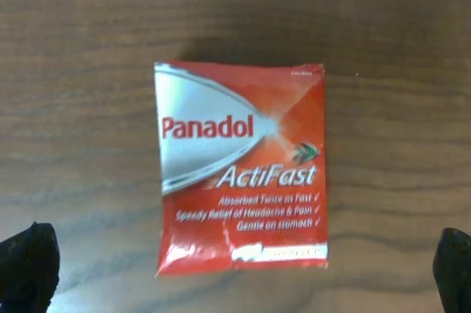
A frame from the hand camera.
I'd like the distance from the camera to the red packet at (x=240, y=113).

15 cm

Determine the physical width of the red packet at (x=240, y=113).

7 cm

